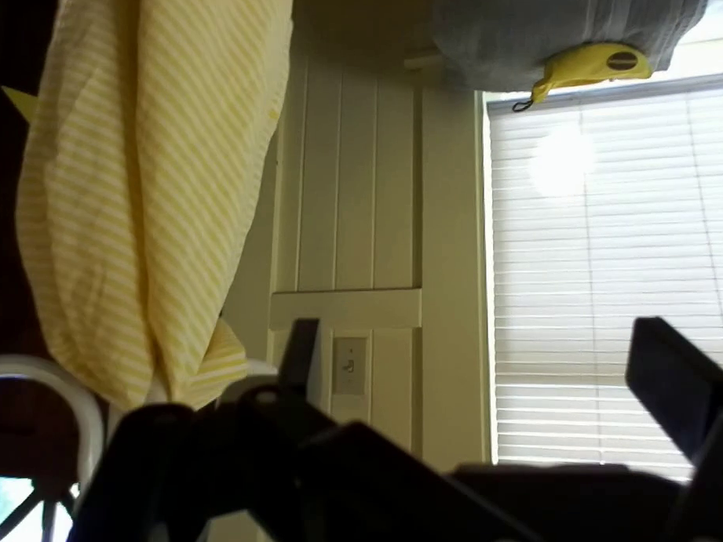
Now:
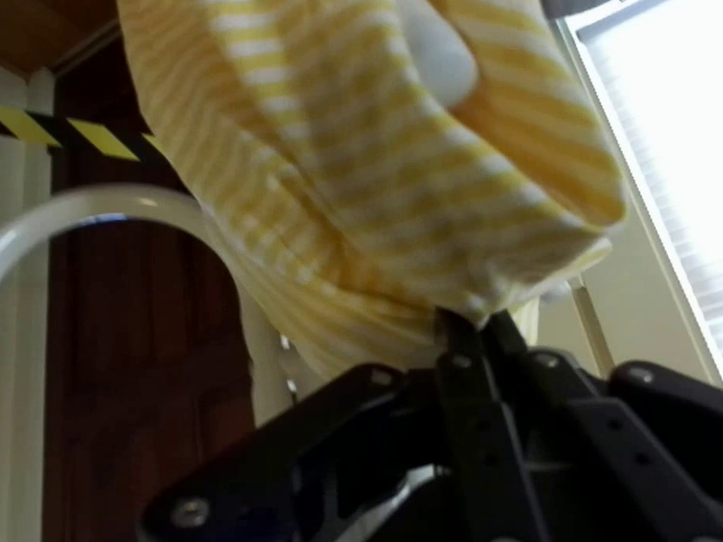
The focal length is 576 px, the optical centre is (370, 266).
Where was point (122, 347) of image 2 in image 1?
hidden
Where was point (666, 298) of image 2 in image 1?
[475, 357]
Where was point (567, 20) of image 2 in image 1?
[484, 93]
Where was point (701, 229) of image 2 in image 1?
[519, 311]
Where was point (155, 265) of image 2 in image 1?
hidden
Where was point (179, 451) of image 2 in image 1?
hidden
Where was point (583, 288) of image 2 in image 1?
[420, 329]
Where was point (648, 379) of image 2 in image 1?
on the gripper
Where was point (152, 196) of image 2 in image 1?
[35, 367]
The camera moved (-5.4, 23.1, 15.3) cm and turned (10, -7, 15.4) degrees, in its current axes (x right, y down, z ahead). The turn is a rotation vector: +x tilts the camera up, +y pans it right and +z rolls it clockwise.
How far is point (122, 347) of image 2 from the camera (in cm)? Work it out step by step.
In image 1: hidden, so can't triangulate
Depth ≈ 133.1 cm
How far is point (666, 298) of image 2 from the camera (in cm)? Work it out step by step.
In image 1: (475, 357)
Lens distortion: small
Without the rotation = (475, 357) rotated by (-10, 7, -15.4) degrees = (591, 424)
Parallax in y = 424 − 298 = 126 px
Pixels from centre = 424 − 266 = 158 px
Depth = (focal length × move down − pixels from centre × move ahead) / parallax = (576 × 23.1 − 158 × 15.3) / 126 = (13305.6 − 2417.4) / 126 = 10888.2 / 126 = 86.4 cm
